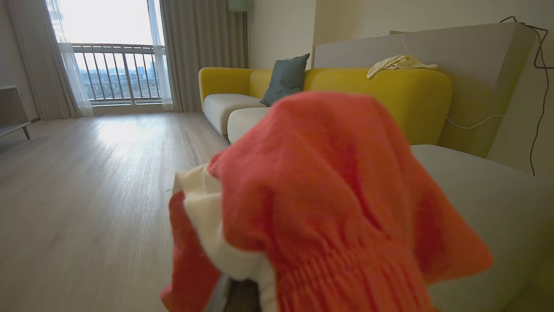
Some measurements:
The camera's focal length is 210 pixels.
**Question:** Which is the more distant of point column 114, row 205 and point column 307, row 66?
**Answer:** Point column 307, row 66.

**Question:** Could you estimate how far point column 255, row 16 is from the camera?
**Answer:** 3.09 m.

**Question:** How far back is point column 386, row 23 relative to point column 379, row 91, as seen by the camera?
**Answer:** 0.55 m.

